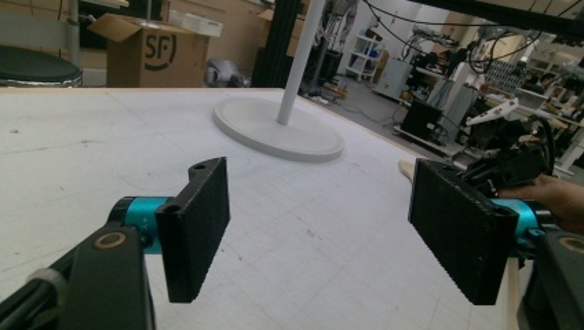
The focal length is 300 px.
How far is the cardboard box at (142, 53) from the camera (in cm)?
168.4
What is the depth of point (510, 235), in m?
0.068
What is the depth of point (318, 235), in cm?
26.7
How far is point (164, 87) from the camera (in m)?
1.780
